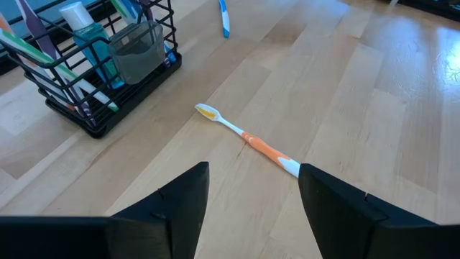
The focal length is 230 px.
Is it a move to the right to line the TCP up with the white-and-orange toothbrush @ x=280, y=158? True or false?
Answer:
True.
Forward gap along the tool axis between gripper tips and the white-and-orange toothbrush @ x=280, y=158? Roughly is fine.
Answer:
5 in.
